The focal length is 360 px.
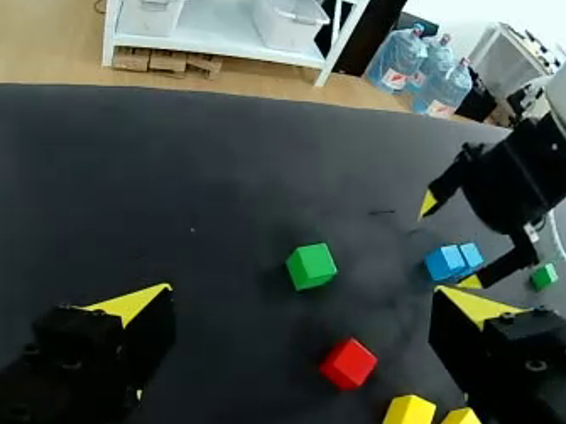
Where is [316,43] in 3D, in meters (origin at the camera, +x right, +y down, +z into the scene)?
(0.184, -0.937, 1.819)

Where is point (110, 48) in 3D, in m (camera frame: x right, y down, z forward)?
(-0.775, -0.691, 1.315)

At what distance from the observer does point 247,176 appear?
1.208 feet

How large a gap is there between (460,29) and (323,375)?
2775 mm

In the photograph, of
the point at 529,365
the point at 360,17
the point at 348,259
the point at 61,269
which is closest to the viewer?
the point at 529,365

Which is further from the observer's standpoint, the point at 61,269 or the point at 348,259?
the point at 348,259

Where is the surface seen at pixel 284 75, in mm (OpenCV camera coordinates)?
(5, -723, 1790)

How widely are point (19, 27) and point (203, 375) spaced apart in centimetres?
197.1

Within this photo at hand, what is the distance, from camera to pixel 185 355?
24.9 centimetres

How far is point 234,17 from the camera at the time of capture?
163.7 cm

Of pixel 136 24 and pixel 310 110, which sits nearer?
pixel 310 110

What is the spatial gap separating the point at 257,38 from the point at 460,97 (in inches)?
49.96

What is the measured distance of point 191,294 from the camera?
0.915 ft

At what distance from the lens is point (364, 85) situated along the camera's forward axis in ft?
6.698

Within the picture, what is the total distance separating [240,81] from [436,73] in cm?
119.3

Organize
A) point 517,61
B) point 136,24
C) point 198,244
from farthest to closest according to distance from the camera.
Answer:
point 517,61 → point 136,24 → point 198,244

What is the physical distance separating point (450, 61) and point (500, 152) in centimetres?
200.2

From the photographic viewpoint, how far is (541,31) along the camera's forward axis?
221.6 cm

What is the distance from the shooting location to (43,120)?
0.304 meters

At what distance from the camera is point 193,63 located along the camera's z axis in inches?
59.52

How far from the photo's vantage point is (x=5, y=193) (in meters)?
0.250

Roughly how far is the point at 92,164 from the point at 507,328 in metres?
0.341

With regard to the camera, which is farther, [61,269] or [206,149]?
[206,149]
